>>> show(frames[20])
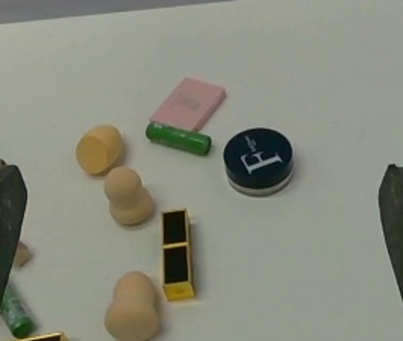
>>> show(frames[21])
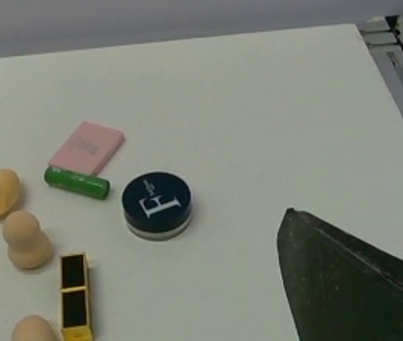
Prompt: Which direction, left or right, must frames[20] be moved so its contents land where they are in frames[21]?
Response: left

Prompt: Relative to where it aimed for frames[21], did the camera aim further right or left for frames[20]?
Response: left

